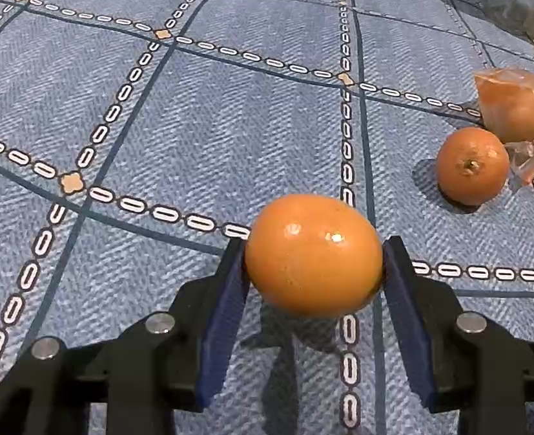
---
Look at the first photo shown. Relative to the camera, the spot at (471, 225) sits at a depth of 18.4cm.
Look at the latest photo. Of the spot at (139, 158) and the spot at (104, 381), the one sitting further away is the spot at (139, 158).
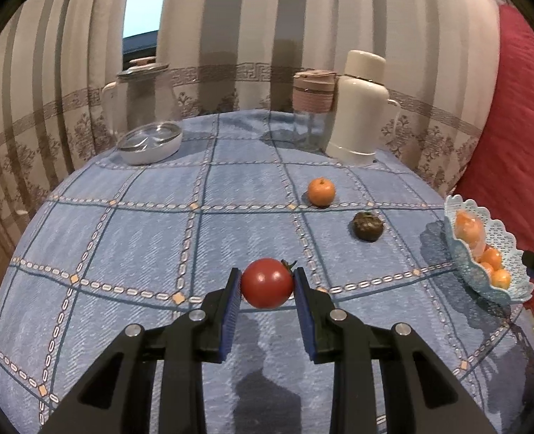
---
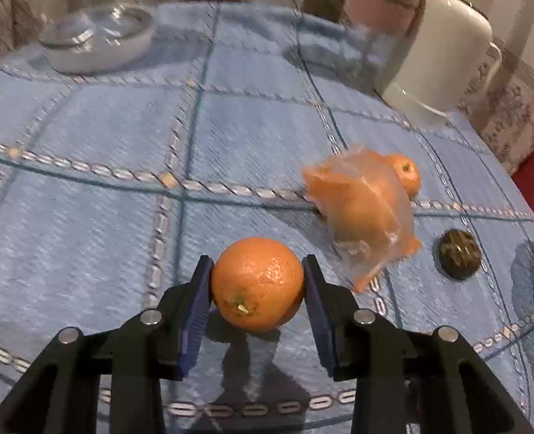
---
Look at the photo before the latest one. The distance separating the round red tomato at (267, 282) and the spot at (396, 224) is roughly 24.9cm.
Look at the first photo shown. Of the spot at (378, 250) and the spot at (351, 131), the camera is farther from the spot at (351, 131).
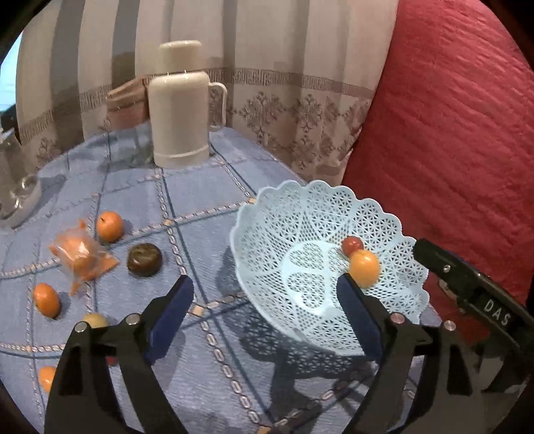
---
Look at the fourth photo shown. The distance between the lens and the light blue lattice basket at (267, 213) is 23.7cm.
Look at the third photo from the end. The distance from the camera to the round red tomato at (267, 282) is 11.1cm.
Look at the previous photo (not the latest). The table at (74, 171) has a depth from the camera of 15.6cm.
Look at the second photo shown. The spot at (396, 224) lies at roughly 27.4cm from the camera.
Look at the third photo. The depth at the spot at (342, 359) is 6.8cm.
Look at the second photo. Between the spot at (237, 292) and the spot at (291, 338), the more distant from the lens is the spot at (291, 338).
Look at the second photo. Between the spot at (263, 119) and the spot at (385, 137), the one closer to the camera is the spot at (263, 119).
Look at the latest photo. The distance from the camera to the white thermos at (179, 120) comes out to 31.0cm.
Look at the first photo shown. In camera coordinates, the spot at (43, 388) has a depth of 6.4cm.
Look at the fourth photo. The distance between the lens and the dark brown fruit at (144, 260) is 18.9cm.
